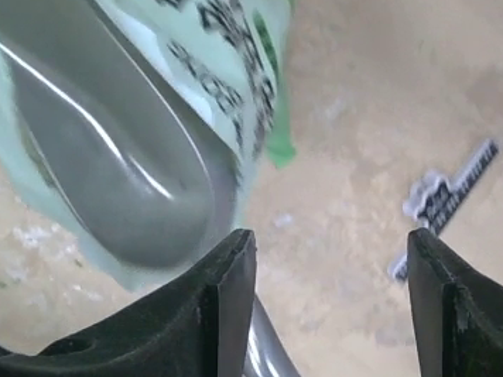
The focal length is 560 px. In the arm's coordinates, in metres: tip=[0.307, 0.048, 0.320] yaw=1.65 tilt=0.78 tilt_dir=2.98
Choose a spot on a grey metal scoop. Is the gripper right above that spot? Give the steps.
Grey metal scoop: at (143, 171)
Where the gripper would land: (245, 146)
Error right in the picture ~ -0.055 m
Error up in the picture ~ 0.009 m, ignoring height (the point only appears below the landing spot because of the viewpoint)
Picture right, in the arm's axes = (cos(yaw), sin(yaw)) = (cos(1.65), sin(1.65)) = (-0.079, 0.997)
Picture up, in the arm's axes = (-sin(yaw), cos(yaw)) = (-0.997, -0.079)
Move = error right * picture right + error up * picture up = -0.055 * (-0.079, 0.997) + 0.009 * (-0.997, -0.079) = (-0.005, -0.056) m
New position = tip + move = (0.307, 0.048) + (-0.005, -0.056) = (0.302, -0.008) m
Length of the move = sqrt((-0.005)**2 + (-0.056)**2) = 0.056 m
Lined up (within 0.02 m)? 0.056 >= 0.02, so no
